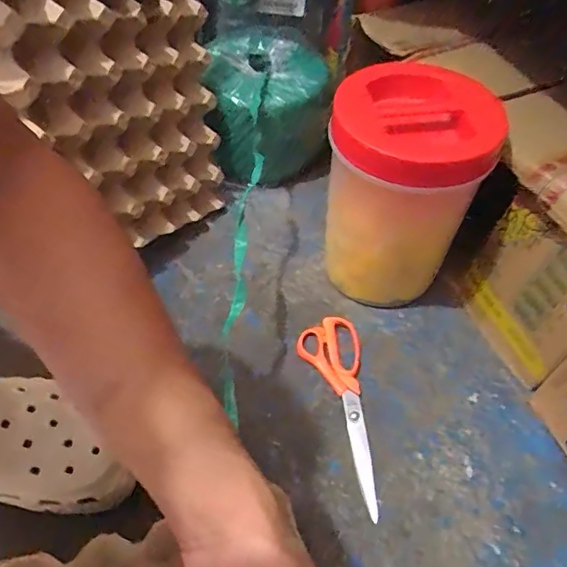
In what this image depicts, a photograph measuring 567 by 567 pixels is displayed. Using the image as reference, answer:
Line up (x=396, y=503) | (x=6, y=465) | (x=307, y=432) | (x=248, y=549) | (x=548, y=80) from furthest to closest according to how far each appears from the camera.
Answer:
1. (x=548, y=80)
2. (x=307, y=432)
3. (x=396, y=503)
4. (x=6, y=465)
5. (x=248, y=549)

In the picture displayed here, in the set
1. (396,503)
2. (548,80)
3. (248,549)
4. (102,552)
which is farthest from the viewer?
(548,80)

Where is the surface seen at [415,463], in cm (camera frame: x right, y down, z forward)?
(13.3, 18.1, 50.4)

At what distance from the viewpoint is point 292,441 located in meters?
0.525

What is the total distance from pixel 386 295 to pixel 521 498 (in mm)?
251

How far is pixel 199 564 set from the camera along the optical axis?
0.852 feet

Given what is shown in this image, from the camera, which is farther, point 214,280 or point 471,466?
point 214,280

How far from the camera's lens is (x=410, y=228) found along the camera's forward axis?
50.1 cm

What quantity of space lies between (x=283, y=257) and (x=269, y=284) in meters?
0.047

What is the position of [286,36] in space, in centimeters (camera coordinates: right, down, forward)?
(0.4, -37.5, 76.1)

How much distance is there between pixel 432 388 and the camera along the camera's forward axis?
0.557 metres

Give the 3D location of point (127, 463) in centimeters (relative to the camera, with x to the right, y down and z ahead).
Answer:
(-8.4, 9.7, 27.1)

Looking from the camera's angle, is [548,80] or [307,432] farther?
[548,80]

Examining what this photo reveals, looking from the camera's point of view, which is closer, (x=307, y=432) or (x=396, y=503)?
(x=396, y=503)

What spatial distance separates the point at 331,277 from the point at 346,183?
0.169m

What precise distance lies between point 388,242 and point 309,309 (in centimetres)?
14.2

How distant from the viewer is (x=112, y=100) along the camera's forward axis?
53.1cm

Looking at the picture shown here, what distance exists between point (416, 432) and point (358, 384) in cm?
7.7

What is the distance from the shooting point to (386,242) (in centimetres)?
53.3

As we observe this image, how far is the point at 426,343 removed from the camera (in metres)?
0.595

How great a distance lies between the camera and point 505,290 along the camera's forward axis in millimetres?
567

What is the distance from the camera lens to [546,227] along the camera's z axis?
0.501 metres

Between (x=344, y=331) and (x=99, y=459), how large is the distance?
29.8 cm
